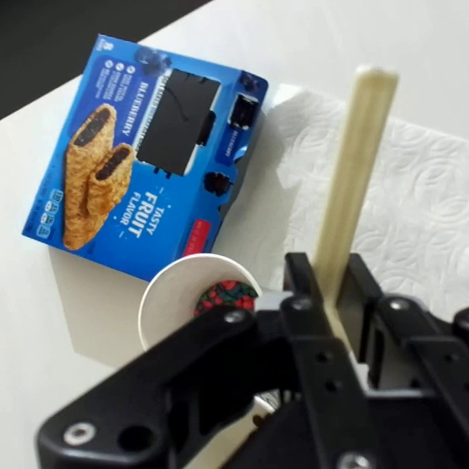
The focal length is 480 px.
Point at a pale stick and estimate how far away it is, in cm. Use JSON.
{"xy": [374, 90], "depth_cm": 12.6}
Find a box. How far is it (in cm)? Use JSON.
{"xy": [142, 183], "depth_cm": 40.8}
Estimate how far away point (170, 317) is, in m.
0.362
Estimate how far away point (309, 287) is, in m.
0.141
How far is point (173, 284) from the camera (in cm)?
34.4
